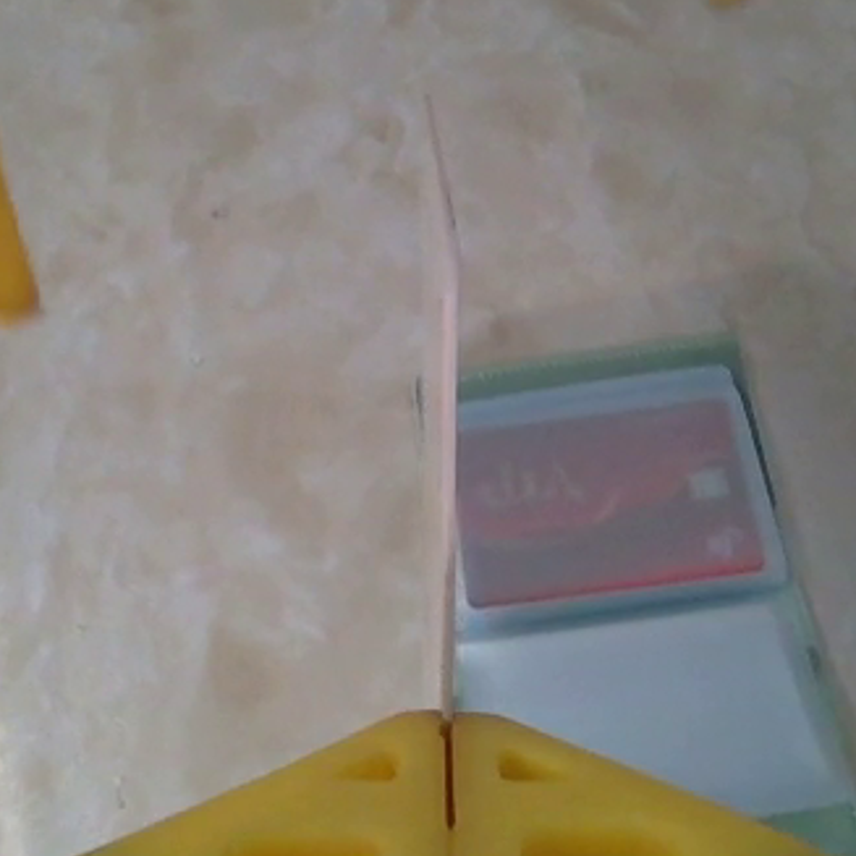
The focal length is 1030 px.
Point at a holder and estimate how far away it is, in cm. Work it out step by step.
Pixel: (647, 700)
Edges: (457, 653), (806, 602)
Apparent span = √((806 - 457)² + (653 - 602)²) = 353 px
Physical span ≈ 10.0 cm
Depth = focal length · physical span / apparent span = 1030 · 10.0 / 353 = 29.2 cm
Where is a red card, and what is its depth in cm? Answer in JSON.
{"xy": [608, 503], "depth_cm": 30.2}
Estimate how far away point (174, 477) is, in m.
0.328
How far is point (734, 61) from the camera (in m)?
0.386
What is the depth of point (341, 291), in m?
0.354
